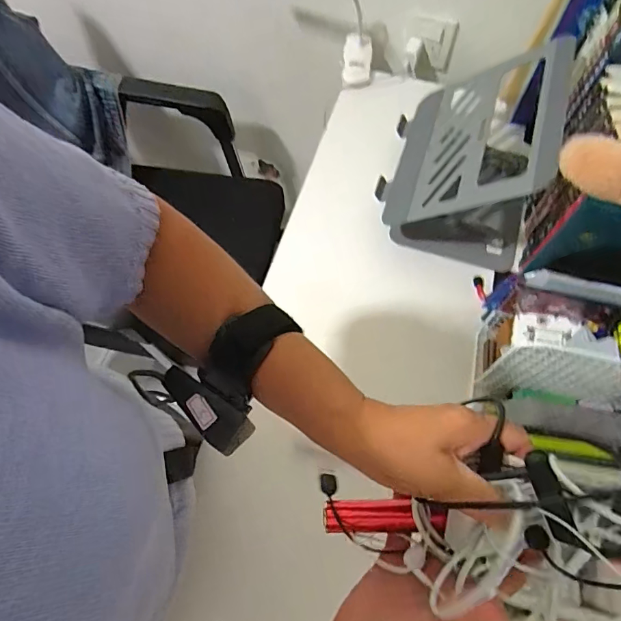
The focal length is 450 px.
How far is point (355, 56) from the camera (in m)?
0.804
